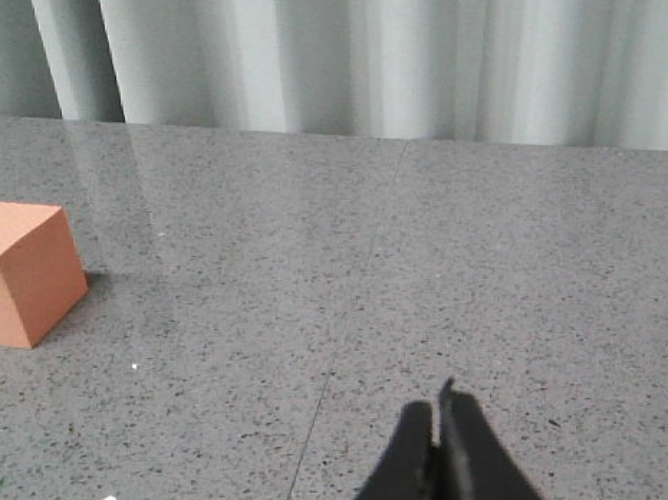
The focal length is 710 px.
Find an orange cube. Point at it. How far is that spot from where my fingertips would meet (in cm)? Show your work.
Where the fingertips would meet: pixel (446, 450), depth ≈ 11.7 cm
Orange cube: pixel (28, 273), depth ≈ 39.9 cm
Ahead = object depth − fingertip depth = 39.9 − 11.7 = 28.2 cm
Right of the fingertips ≈ -22.6 cm
Down from the fingertips ≈ -2.2 cm
Total distance = √(ahead² + right² + down²) = √(28.2² + (-22.6)² + (-2.2)²) = 36.2 cm
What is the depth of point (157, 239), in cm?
51.1
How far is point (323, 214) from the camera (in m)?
0.544
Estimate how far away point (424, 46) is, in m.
0.631
